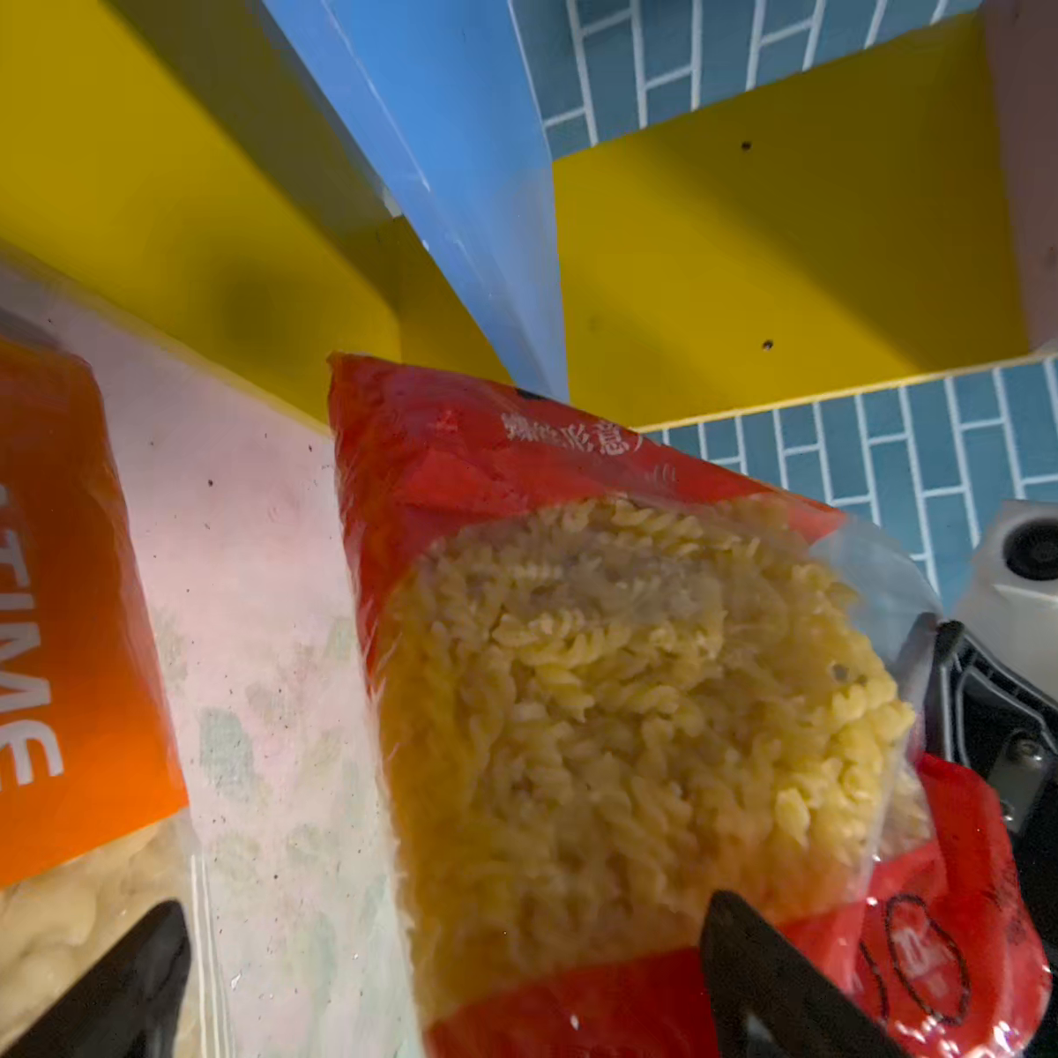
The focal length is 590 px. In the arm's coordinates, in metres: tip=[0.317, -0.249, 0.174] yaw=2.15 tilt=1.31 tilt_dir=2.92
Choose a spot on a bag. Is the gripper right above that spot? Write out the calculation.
Bag: at (631, 626)
Spot straight below the gripper: (39, 888)
Error right in the picture ≈ 0.035 m
Error up in the picture ≈ 0.049 m
Picture right, in the arm's axes = (cos(yaw), sin(yaw)) = (cos(2.15), sin(2.15)) = (-0.547, 0.837)
Picture up, in the arm's axes = (-sin(yaw), cos(yaw)) = (-0.837, -0.547)
Move = error right × picture right + error up × picture up = 0.035 × (-0.547, 0.837) + 0.049 × (-0.837, -0.547) = (-0.060, 0.002) m
New position = tip + move = (0.317, -0.249) + (-0.060, 0.002) = (0.257, -0.247) m
Distance to move = √((-0.060)² + 0.002²) = 0.060 m
Lined up (within 0.02 m)? 0.060 ≥ 0.02, so no
